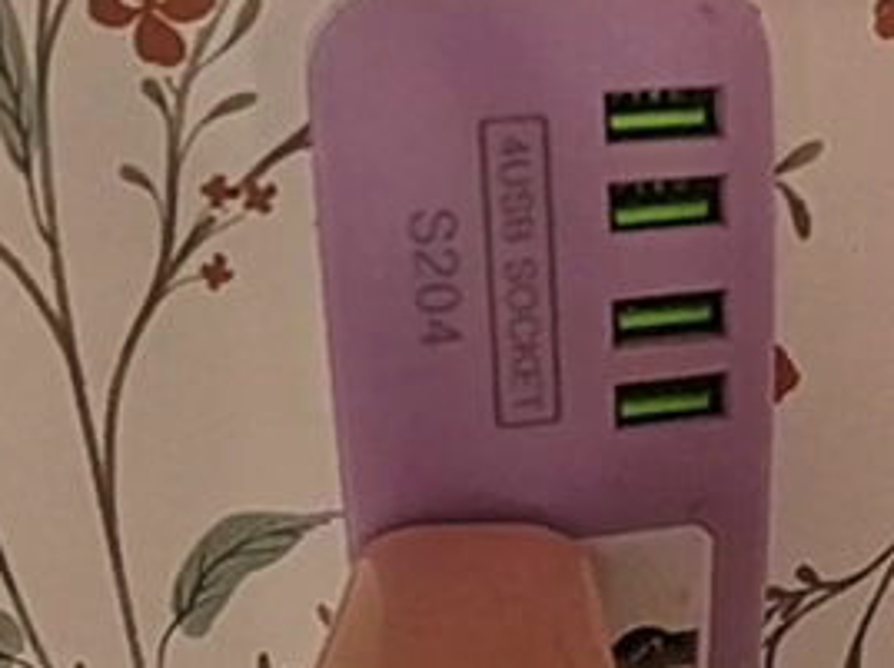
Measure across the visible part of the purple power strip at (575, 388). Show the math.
Physical size ≈ 4.8 cm
Opposite edges: (337, 388), (769, 388)
Apparent size = 769 − 337 = 432 px
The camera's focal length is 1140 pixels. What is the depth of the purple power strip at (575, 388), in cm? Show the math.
Depth = focal length × physical size / apparent size = 1140 × 4.8 / 432 = 12.7 cm
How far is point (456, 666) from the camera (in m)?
0.082
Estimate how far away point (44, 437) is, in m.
0.144
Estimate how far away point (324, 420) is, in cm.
14.8
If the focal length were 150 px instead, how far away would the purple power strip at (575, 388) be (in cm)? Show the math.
Depth = focal length × physical size / apparent size = 150 × 4.8 / 432 = 1.7 cm
